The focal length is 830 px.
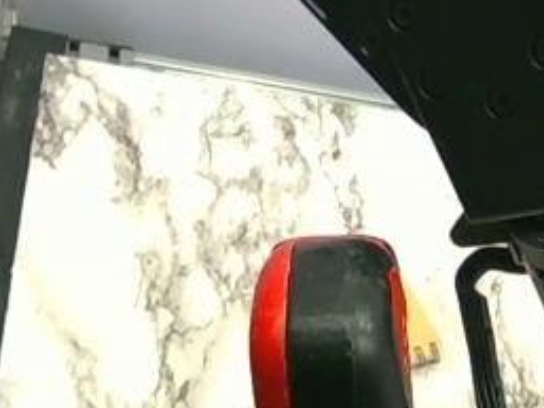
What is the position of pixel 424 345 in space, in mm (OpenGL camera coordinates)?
(99, -92, -530)

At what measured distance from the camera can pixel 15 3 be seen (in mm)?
700

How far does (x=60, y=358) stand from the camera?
0.49m

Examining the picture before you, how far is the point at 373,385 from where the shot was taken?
8.4 centimetres

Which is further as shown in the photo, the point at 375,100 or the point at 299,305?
the point at 375,100

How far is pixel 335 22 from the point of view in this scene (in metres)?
0.17

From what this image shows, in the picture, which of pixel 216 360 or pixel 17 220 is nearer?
pixel 216 360

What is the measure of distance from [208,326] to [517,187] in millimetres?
383

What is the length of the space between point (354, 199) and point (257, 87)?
0.425 feet

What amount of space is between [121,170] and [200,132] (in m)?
0.07

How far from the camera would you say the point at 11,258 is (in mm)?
532

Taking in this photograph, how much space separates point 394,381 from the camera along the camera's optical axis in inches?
3.38

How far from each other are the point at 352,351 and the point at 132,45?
676 millimetres

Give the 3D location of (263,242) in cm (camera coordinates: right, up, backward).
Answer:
(-0.5, -2.7, -57.9)

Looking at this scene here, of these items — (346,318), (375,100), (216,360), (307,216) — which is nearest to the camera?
(346,318)

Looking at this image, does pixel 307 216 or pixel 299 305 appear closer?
pixel 299 305

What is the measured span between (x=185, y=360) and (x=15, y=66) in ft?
0.90

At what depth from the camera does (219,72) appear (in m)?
0.69

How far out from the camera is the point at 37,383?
1.555 ft

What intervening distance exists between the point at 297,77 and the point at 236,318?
29.5 centimetres

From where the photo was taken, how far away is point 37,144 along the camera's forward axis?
1.954ft

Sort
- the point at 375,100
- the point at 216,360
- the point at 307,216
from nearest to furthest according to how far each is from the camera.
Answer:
1. the point at 216,360
2. the point at 307,216
3. the point at 375,100

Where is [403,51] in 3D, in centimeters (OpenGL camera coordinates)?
(2.5, 2.8, -15.7)
